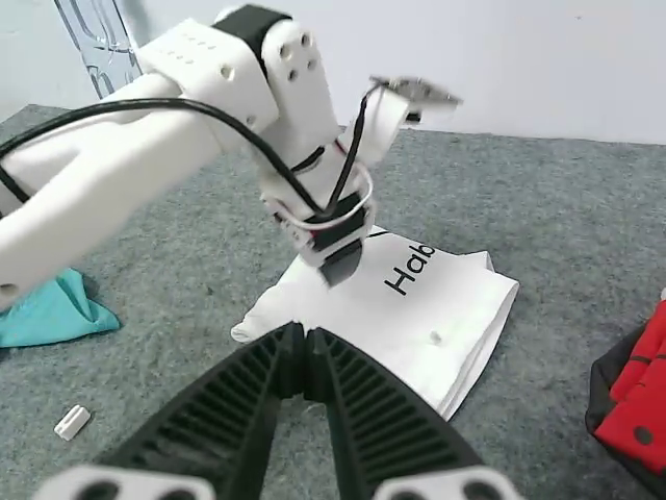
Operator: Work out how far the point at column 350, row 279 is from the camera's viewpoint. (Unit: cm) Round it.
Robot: 39cm
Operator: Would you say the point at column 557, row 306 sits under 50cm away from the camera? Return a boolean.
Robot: True
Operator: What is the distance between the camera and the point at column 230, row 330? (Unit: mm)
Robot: 376mm
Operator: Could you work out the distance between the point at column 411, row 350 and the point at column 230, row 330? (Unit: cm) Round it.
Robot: 14cm
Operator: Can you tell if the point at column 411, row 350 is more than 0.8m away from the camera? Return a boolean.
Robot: False
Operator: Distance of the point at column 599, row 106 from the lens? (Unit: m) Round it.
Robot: 0.52m
